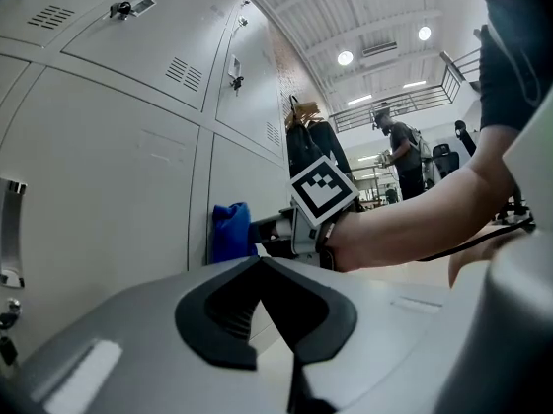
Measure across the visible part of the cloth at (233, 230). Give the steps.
True size ≈ 5.6 cm
Edges: (212, 235), (250, 227)
Size in pixels = √((250 - 212)² + (235 - 227)²) = 39 px
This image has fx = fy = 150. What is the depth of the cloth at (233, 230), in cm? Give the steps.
Distance from the camera = focal length · true size / size in pixels = 150 · 5.6 / 39 = 21.5 cm
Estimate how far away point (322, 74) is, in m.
3.545
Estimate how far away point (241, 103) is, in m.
0.344
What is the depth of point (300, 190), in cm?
17.3
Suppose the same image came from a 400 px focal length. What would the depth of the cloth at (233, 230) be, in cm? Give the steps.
Distance from the camera = focal length · true size / size in pixels = 400 · 5.6 / 39 = 57.4 cm
